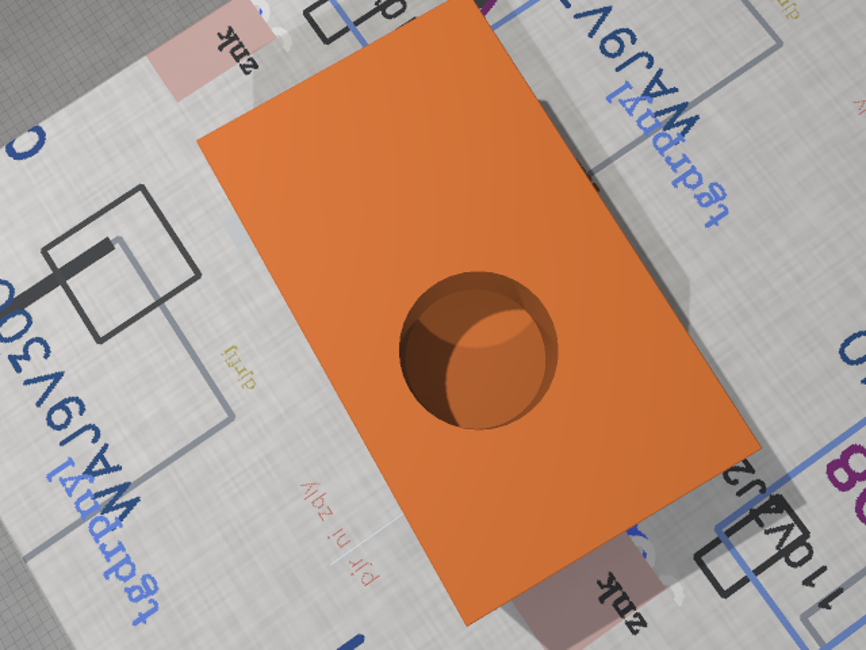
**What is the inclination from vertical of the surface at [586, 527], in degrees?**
90

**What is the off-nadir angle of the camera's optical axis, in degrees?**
8

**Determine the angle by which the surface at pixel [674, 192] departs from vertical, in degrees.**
90

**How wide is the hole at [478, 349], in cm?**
5.5

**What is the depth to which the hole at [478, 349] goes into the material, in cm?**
3.3

